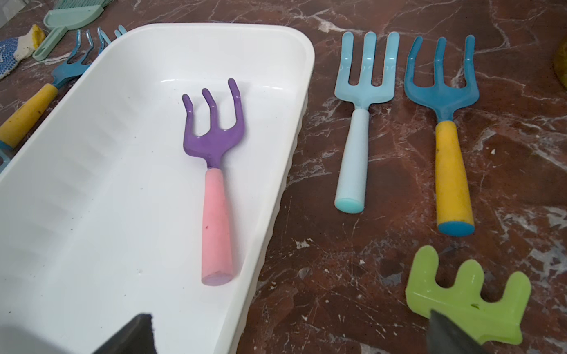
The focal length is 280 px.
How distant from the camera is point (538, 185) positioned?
23.4 cm

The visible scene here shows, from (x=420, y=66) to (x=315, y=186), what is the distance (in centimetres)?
19.2

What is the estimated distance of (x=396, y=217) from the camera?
0.242 meters

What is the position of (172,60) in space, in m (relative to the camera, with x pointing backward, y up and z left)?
(-0.339, 0.135, 0.137)

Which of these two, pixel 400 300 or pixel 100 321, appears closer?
pixel 400 300

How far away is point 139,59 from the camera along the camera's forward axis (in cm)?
33.7

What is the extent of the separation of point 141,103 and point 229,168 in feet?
0.527

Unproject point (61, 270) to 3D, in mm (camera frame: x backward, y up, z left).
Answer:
(-272, -84, 214)

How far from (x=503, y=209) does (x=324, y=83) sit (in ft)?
0.705

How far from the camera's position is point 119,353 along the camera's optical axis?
79 mm

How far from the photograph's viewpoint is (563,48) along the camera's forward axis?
0.925 ft

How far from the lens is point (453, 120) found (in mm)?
278

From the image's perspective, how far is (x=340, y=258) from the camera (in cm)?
23.4

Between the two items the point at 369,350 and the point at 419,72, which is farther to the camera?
the point at 419,72

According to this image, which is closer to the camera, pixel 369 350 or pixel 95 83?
pixel 369 350

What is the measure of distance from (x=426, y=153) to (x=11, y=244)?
1.288 feet

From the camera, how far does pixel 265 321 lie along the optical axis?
0.221 meters
